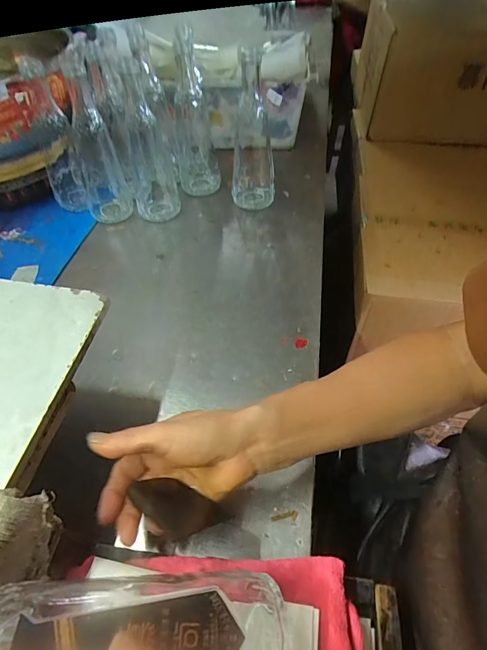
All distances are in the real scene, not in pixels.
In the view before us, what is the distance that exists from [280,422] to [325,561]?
3.75 inches

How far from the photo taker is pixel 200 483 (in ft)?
0.959

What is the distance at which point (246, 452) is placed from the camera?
278mm

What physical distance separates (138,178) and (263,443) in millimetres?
458

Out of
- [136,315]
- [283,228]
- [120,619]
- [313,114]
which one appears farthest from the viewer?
[313,114]

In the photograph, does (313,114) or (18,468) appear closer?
(18,468)

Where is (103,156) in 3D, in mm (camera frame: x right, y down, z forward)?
(-198, -238, 542)

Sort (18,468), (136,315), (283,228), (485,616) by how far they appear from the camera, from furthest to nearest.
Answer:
(283,228) > (136,315) > (18,468) > (485,616)

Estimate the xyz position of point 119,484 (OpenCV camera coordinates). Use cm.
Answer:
(-9.5, 12.2, 29.4)

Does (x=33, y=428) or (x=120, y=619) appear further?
(x=33, y=428)

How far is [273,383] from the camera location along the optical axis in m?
0.419

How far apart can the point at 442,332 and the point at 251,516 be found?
0.771ft

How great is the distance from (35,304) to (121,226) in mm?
306

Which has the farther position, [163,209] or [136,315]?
[163,209]

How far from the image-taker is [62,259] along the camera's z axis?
0.549m

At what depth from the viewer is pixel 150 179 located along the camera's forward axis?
1.892ft

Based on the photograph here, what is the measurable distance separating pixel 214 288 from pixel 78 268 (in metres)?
0.200

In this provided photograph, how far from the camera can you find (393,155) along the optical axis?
0.900 meters

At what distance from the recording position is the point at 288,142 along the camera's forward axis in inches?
30.33

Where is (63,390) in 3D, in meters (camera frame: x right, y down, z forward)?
(-0.136, 0.049, 0.290)

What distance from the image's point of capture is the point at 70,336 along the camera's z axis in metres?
0.312

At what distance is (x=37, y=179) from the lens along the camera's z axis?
0.585 meters

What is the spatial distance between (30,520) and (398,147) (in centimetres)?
99.0
